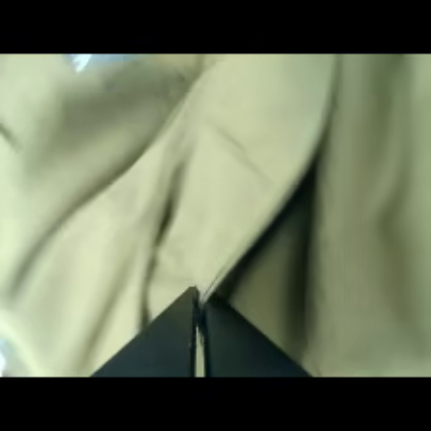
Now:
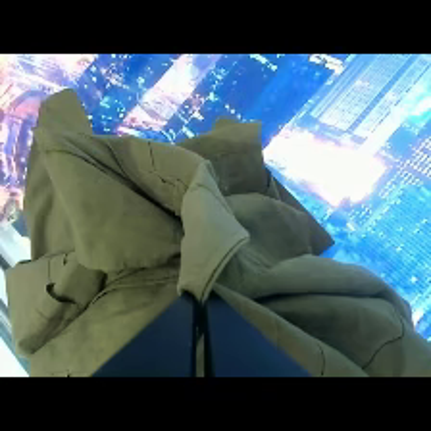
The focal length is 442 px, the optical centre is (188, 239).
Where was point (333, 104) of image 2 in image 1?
out of view
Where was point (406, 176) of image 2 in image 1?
out of view
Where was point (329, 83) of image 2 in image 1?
out of view
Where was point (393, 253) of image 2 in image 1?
out of view
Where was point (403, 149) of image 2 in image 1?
out of view
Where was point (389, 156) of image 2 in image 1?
out of view
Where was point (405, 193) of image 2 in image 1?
out of view
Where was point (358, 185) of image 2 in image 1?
out of view
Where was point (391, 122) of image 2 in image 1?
out of view
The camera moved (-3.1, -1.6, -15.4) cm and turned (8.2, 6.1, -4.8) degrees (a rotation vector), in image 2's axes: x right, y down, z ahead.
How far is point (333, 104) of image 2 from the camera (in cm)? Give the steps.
Same point in image 1: out of view, so can't triangulate
Depth by eye ~ 57.5 cm
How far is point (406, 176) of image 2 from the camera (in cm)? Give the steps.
Same point in image 1: out of view, so can't triangulate
Depth by eye ~ 52.4 cm
